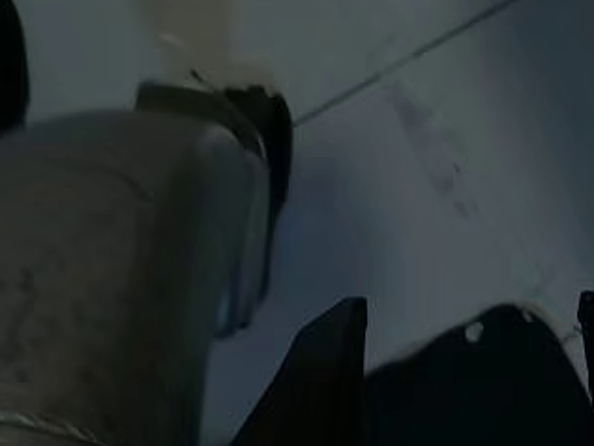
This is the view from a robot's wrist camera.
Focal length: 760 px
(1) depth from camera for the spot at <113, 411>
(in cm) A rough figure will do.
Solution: The spot at <113, 411> sits about 12 centimetres away.
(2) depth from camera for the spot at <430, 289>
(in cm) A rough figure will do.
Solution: I'd estimate 66 centimetres.
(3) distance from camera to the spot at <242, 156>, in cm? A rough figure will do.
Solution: 28 centimetres from the camera.
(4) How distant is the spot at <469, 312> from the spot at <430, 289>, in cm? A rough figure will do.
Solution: 4 centimetres
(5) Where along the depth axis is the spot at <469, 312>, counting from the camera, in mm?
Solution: It's 662 millimetres away.
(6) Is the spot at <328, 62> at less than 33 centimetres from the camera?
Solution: no
